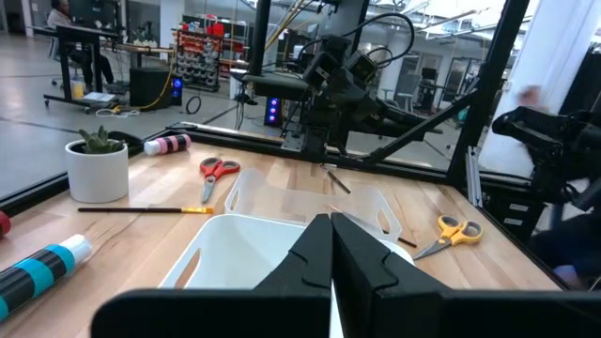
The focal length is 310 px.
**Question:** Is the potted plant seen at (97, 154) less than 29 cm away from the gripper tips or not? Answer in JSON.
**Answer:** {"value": false}

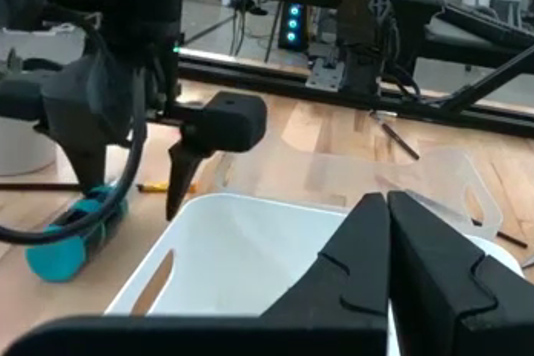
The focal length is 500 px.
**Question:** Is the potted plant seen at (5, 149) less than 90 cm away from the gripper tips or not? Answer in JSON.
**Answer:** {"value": true}

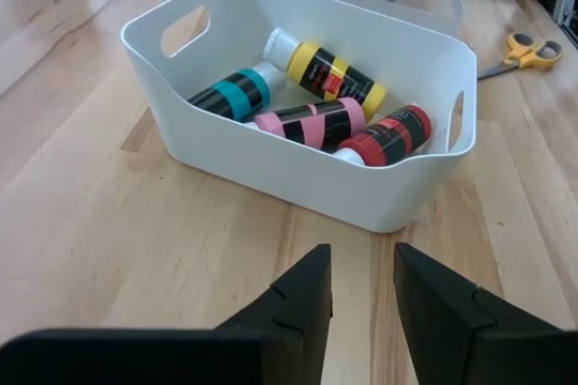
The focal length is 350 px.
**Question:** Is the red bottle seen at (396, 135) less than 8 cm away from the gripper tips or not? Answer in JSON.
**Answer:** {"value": false}

